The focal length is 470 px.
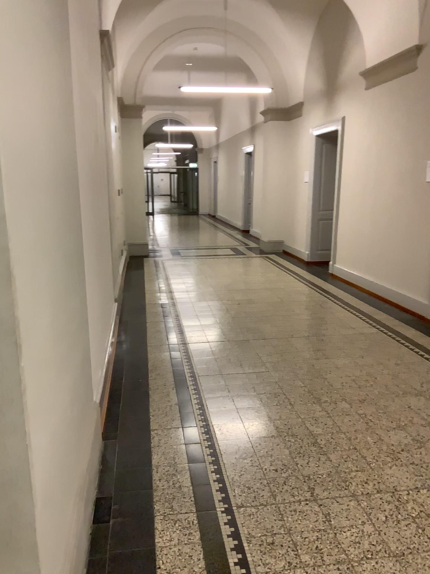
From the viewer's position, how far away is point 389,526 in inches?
85.6

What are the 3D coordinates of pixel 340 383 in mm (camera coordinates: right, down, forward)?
(982, 798, 3689)

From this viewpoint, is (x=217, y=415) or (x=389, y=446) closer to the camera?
(x=389, y=446)

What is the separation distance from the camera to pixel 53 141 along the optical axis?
5.67 feet

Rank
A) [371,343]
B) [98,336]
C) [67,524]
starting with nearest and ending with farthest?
[67,524] < [98,336] < [371,343]

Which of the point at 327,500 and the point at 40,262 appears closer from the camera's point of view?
the point at 40,262

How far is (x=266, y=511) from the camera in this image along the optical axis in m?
2.27

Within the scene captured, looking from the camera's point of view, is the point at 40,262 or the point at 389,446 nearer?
the point at 40,262

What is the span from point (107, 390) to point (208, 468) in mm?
1255

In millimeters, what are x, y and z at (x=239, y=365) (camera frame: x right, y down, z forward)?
(219, 725, 4062)

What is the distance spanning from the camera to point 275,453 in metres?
2.75

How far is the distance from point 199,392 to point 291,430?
0.81m

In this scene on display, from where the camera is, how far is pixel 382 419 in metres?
3.13

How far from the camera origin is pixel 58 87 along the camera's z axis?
1.84 meters

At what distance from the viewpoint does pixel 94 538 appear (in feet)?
6.84

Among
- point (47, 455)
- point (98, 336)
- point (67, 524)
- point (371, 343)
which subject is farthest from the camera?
point (371, 343)

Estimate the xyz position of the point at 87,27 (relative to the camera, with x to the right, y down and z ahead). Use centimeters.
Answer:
(-76, -153, 286)

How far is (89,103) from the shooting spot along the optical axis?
9.71 ft

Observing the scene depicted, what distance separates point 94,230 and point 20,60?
1.94 m

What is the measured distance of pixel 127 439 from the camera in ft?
9.48

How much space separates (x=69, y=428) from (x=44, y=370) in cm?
56

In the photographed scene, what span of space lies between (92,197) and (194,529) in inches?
80.9

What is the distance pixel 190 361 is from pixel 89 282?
1.58 m
